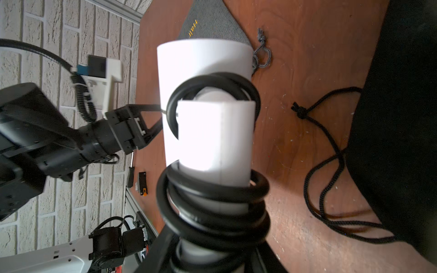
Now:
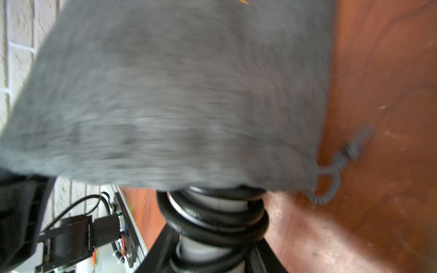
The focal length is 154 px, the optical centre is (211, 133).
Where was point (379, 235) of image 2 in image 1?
[274, 164]
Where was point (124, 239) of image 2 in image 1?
[148, 248]
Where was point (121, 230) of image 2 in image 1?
[144, 239]
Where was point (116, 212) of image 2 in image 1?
[139, 226]
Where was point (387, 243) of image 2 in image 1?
[277, 166]
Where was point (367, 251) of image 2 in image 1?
[272, 174]
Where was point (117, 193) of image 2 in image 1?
[138, 212]
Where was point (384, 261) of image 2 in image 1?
[278, 175]
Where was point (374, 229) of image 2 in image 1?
[272, 162]
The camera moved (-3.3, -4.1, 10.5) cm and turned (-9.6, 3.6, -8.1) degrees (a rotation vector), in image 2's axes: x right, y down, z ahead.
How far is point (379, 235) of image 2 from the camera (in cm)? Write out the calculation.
Match in image 1: (274, 164)
Lens distortion: small, but non-square pixels can throw off triangulation
Estimated depth ~ 8.5 cm
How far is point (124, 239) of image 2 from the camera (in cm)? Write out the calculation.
Match in image 1: (148, 248)
Lens distortion: small, but non-square pixels can throw off triangulation
Estimated depth ~ 38.6 cm
